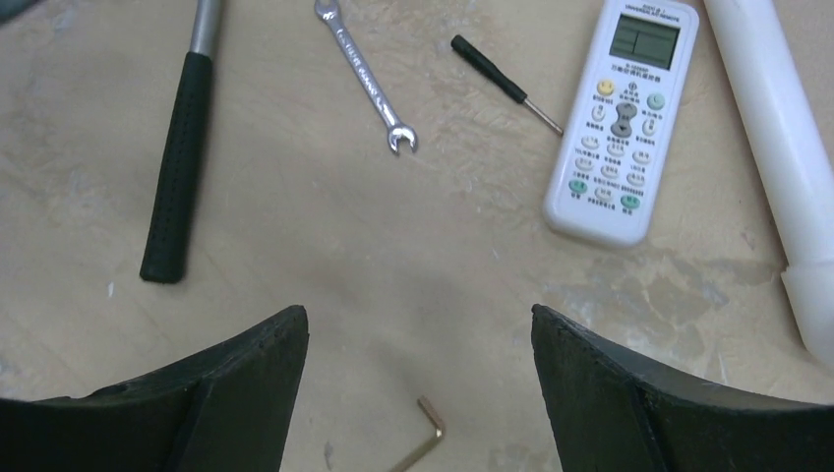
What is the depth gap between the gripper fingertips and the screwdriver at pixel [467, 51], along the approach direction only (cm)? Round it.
Around 15 cm forward.
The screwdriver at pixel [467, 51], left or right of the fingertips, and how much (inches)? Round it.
1 in to the right or so.
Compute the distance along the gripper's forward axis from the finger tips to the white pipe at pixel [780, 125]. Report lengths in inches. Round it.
It's 4 in.
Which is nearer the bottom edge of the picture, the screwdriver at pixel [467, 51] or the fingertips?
The fingertips are closer to the bottom edge than the screwdriver at pixel [467, 51].
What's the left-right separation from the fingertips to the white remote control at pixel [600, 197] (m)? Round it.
0.08 m to the right, roughly.
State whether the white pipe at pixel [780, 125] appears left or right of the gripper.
Right, that's it.
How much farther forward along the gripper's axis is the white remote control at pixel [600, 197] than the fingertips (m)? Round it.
Roughly 0.07 m.
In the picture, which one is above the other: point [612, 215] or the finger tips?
In the picture, point [612, 215] is above the finger tips.
